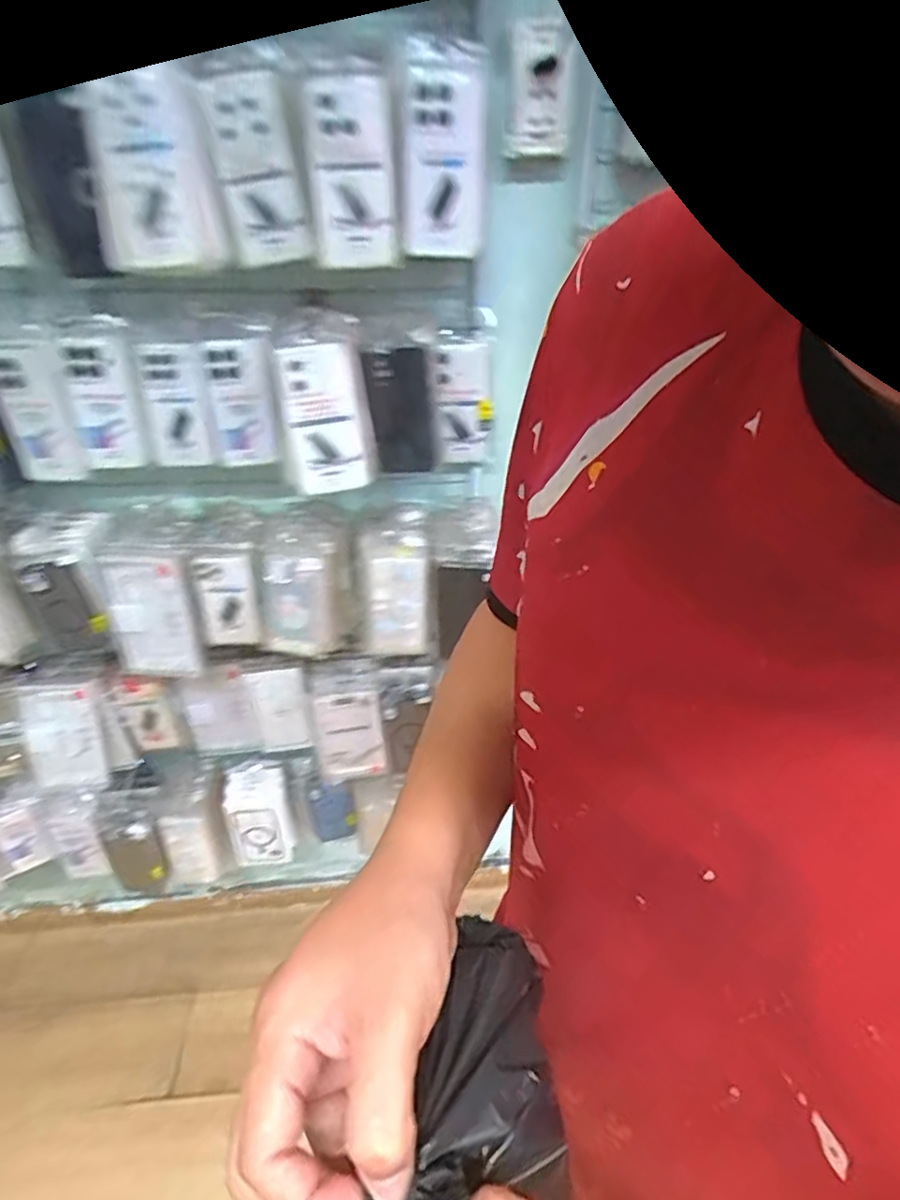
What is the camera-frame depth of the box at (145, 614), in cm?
92.1
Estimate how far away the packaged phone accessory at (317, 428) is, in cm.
73.3
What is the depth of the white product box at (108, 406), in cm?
82.4
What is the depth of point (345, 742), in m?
1.044
